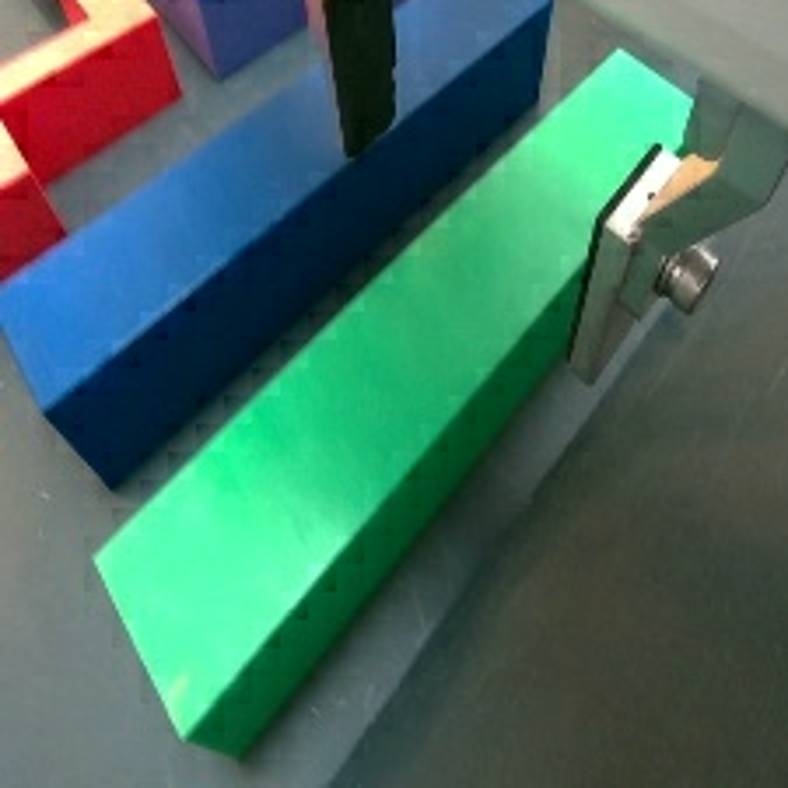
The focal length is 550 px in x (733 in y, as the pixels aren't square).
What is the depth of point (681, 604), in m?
0.101
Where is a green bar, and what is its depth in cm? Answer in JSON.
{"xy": [365, 471], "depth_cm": 12.6}
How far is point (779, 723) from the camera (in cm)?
7.8
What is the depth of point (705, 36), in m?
0.065
